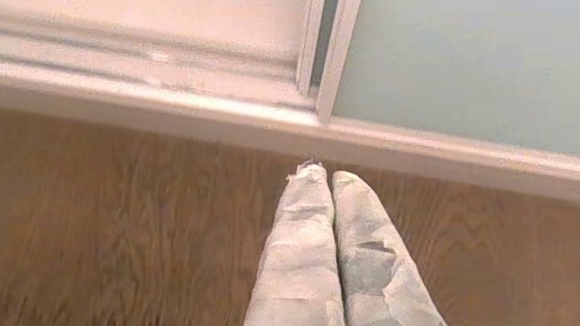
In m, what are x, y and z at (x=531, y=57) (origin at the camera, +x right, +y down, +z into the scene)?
(0.249, -0.108, 0.596)

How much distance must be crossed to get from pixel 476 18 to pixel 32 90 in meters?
0.57

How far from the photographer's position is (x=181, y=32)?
0.79m

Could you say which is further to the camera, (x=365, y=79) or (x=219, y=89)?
(x=219, y=89)

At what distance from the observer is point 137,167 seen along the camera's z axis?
786mm

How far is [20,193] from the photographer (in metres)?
0.75

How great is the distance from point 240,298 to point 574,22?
48.4 cm

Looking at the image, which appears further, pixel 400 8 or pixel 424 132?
pixel 424 132

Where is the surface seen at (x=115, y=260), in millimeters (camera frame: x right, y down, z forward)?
(-228, 128, 724)

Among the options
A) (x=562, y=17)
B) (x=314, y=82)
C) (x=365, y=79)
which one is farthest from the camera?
(x=314, y=82)

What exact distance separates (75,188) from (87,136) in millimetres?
80

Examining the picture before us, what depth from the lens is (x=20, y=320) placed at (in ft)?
2.23

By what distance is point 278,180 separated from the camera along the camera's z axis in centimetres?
78.2

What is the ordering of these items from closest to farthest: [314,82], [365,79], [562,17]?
[562,17]
[365,79]
[314,82]

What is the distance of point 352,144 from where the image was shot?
30.86 inches

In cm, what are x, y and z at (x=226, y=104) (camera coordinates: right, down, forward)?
(-8.4, -7.7, 76.0)

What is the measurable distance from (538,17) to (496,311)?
0.39 metres

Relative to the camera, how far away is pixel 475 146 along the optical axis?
749 millimetres

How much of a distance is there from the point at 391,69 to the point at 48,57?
0.46m

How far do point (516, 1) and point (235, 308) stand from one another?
1.539 feet

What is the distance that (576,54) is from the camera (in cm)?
58.6

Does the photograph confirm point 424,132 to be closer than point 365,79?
No

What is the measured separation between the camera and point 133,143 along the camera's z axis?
802 millimetres
